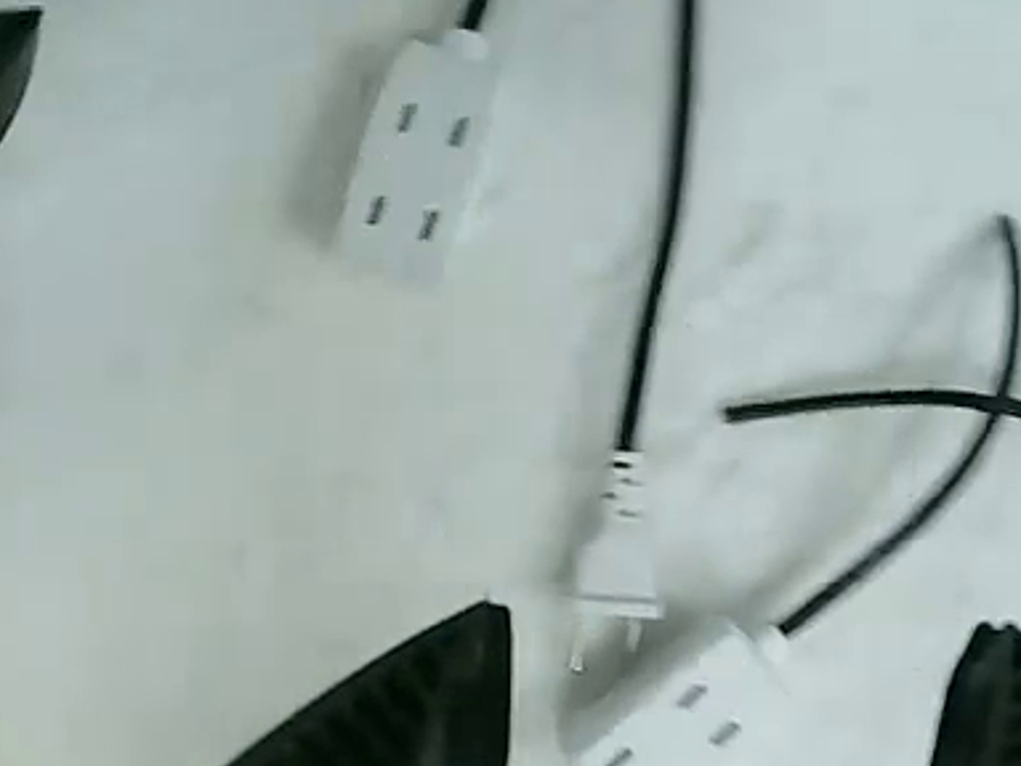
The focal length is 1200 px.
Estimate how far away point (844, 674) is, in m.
0.289
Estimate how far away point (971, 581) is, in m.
0.292
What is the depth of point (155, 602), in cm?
27.4
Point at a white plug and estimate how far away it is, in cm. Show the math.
Position in the image: (421, 152)
Endpoints: (386, 271), (459, 29)
Span in pixels = √((459 − 386)² + (271 − 29)²) = 253 px
True span ≈ 5.8 cm
Depth = focal length × true span / span in pixels = 1200 × 5.8 / 253 = 27.5 cm
